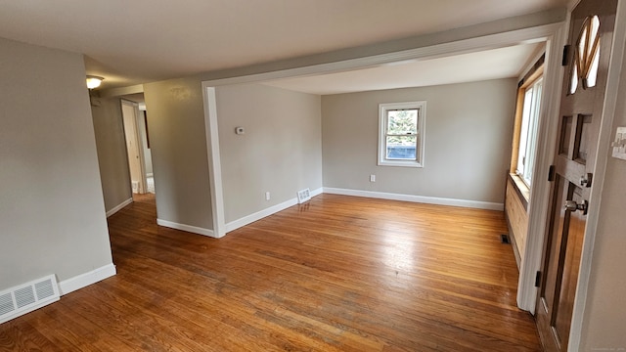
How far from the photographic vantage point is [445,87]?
4926 millimetres

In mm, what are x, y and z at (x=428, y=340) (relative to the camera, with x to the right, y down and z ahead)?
(785, 1116, 1905)

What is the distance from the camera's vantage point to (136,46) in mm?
2395

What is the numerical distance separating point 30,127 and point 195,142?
1.67 metres

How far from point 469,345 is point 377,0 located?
2263 mm

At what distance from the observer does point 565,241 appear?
154 cm

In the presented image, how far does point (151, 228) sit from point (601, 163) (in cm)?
494

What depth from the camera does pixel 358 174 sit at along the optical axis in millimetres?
6094

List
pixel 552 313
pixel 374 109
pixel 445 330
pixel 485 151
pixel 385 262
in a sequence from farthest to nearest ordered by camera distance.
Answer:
pixel 374 109 → pixel 485 151 → pixel 385 262 → pixel 445 330 → pixel 552 313

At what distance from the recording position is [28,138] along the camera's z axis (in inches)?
91.3

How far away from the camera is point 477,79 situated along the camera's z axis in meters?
4.54

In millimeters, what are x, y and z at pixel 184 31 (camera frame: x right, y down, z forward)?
(-957, -1073, 2094)

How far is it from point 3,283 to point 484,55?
190 inches

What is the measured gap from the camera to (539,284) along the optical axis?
6.69 feet

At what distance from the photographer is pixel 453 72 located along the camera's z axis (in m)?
3.90

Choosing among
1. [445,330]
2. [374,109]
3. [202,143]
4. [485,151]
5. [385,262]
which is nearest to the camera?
[445,330]

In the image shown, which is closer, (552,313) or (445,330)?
(552,313)

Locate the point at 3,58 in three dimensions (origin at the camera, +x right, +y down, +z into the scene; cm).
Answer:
(-238, -91, 216)

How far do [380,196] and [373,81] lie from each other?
242 centimetres

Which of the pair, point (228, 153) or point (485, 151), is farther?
point (485, 151)

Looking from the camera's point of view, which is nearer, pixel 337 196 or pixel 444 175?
pixel 444 175

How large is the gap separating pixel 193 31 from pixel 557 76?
2.53m

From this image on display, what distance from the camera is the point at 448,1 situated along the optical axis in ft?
5.55
